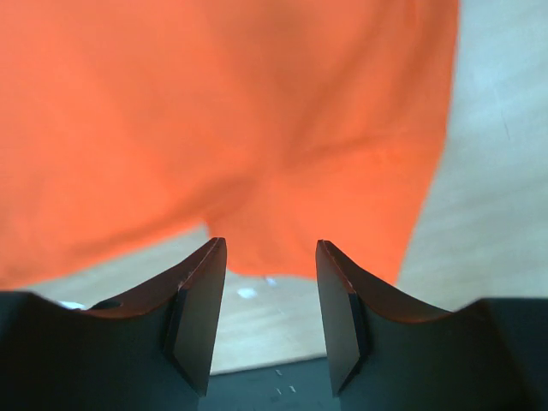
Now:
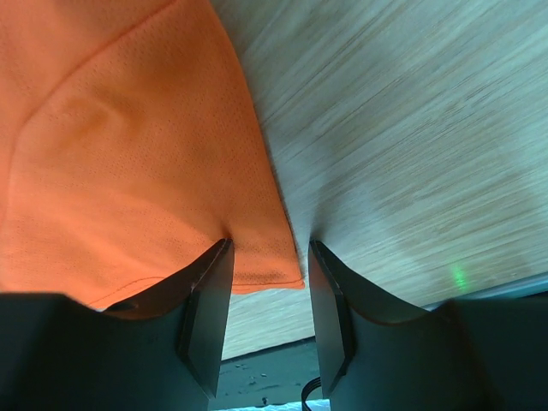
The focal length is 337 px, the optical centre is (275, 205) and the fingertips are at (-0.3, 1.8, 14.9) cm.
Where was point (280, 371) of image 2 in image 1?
[315, 382]
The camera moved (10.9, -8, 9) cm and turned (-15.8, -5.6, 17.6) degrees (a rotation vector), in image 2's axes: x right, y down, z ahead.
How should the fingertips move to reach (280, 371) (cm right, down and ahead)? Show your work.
Same point in image 1: (315, 382)
Lens distortion: small
With the camera's turn undone = (315, 382) rotated by (15.8, 5.6, -17.6) degrees = (378, 257)
Parallax in y = 257 - 371 = -114 px
Pixels from centre = 257 - 205 = 52 px
Depth = (focal length * move down - pixels from centre * move ahead) / parallax = (337 * (-8) - 52 * 9) / (-114) = (-2696 - 468) / (-114) = -3164 / (-114) = 27.8 cm
Right of the camera = (x - centre x) * depth / focal length = (280 - 275) * 27.8 / 337 = 0.4 cm
Down from the camera = (y - centre y) * depth / focal length = (371 - 205) * 27.8 / 337 = 13.7 cm
Offset = (right, down, depth) - fingertips = (0.4, 13.7, 27.8) - (-0.3, 1.8, 14.9) = (0.7, 11.9, 12.9) cm
Between the fingers? no
